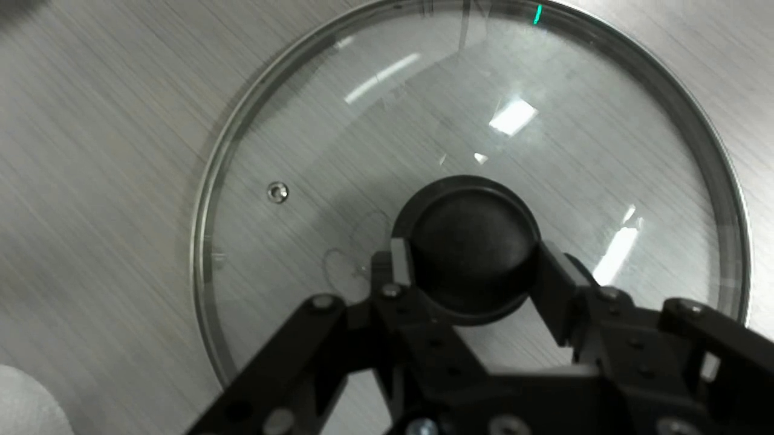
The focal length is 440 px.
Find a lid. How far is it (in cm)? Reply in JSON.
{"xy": [428, 91], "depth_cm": 21.4}
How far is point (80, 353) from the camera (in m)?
0.222
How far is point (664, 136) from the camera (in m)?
0.203
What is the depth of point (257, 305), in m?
0.216
